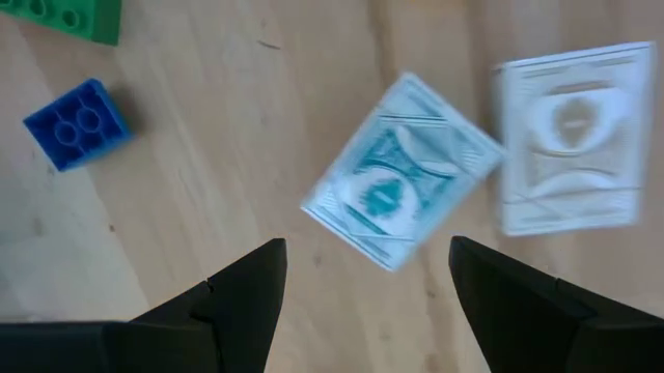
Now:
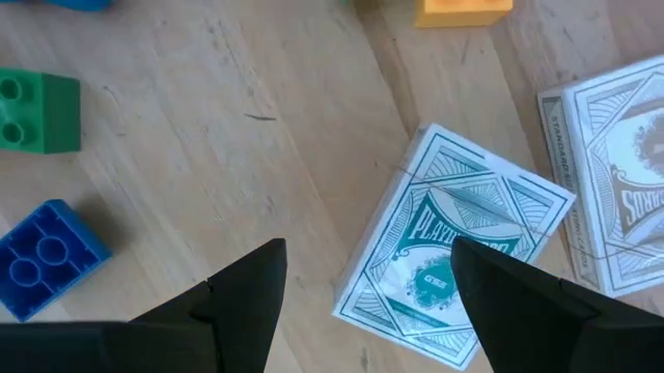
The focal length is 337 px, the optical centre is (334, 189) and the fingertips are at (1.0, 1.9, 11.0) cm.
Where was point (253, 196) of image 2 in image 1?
[252, 109]
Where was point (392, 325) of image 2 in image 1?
[344, 225]
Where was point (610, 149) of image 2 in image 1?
[531, 118]
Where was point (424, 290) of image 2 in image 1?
[373, 202]
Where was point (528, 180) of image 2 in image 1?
[469, 132]
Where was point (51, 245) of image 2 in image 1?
[88, 115]
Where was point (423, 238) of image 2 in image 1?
[381, 161]
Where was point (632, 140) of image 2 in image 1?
[549, 114]
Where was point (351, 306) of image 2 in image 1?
[316, 203]
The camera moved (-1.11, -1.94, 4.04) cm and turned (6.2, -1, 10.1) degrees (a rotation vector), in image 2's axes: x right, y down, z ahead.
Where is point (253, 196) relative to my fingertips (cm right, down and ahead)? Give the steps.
Same point in image 1: (252, 109)
Lens distortion: small
With the camera's turn undone = (252, 109) rotated by (-6.2, 1, -10.1) degrees = (250, 161)
Parallax in y = 161 − 196 = -35 px
Pixels from centre = 161 − 189 = -28 px
Depth = (focal length × move down − pixels from centre × move ahead) / parallax = (337 × (-1.94) − (-28) × 4.04) / (-35) = (-653.78 − (-113.12)) / (-35) = -540.66 / (-35) = 15.4 cm
Right of the camera = (x − centre x) × depth / focal length = (253 − 334) × 15.4 / 337 = -3.7 cm
Down from the camera = (y − centre y) × depth / focal length = (196 − 189) × 15.4 / 337 = 0.3 cm
Offset = (right, down, depth) − fingertips = (-3.7, 0.3, 15.4) − (1.0, 1.9, 11.0) = (-4.7, -1.6, 4.4) cm
Between the fingers? no
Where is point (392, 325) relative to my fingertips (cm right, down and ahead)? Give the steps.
Same point in image 1: (344, 225)
Lens distortion: small
With the camera's turn undone = (344, 225) rotated by (-6.2, 1, -10.1) degrees = (360, 259)
Parallax in y = 259 − 325 = -66 px
Pixels from centre = 259 − 189 = 70 px
Depth = (focal length × move down − pixels from centre × move ahead) / parallax = (337 × (-1.94) − 70 × 4.04) / (-66) = (-653.78 − 282.8) / (-66) = -936.58 / (-66) = 14.2 cm
Right of the camera = (x − centre x) × depth / focal length = (392 − 334) × 14.2 / 337 = 2.4 cm
Down from the camera = (y − centre y) × depth / focal length = (325 − 189) × 14.2 / 337 = 5.7 cm
Offset = (right, down, depth) − fingertips = (2.4, 5.7, 14.2) − (1.0, 1.9, 11.0) = (1.4, 3.8, 3.2) cm
Between the fingers? no
